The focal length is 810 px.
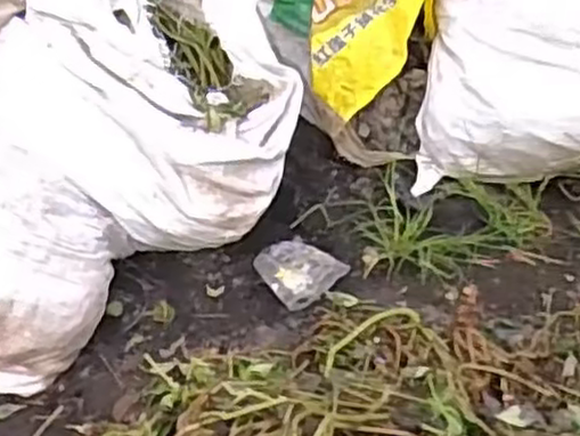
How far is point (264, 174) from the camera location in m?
1.211

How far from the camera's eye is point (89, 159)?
118.7 centimetres

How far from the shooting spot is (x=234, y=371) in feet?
3.588

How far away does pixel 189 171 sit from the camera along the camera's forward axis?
47.41 inches

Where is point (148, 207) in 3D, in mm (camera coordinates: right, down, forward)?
(-212, -16, 1203)

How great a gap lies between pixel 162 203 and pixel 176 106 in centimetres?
14.8

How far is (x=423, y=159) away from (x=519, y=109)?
225 mm

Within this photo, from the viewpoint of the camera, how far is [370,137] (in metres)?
1.520

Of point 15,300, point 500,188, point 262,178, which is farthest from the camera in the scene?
point 500,188

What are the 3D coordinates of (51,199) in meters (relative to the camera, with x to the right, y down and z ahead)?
(-0.342, -0.027, 1.149)

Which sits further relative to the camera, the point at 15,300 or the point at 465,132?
the point at 465,132

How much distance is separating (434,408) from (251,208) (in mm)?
404

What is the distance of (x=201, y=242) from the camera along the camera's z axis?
1.226 m

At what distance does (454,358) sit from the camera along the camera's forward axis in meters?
1.083

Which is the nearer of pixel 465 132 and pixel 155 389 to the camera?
pixel 155 389

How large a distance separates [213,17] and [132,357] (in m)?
0.572

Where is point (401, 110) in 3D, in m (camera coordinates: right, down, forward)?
(0.212, -0.204, 1.547)

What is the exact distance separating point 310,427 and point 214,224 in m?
0.433

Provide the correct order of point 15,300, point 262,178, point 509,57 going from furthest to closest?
point 509,57
point 262,178
point 15,300

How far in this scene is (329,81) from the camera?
1530 mm

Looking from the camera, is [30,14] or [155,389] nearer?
[155,389]

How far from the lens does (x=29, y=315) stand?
1.073 metres

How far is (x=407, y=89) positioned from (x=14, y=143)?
759 mm
